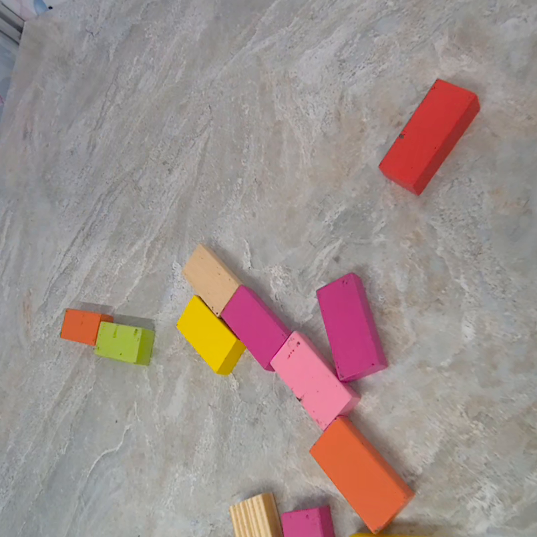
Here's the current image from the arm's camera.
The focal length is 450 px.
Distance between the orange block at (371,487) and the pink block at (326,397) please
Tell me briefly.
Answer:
~5.7 cm
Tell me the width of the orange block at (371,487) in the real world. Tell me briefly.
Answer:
Just about 3.3 cm.
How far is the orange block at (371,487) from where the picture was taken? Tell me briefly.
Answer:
Maybe 26.2 cm.
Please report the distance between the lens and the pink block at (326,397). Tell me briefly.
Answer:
Maybe 28.8 cm.
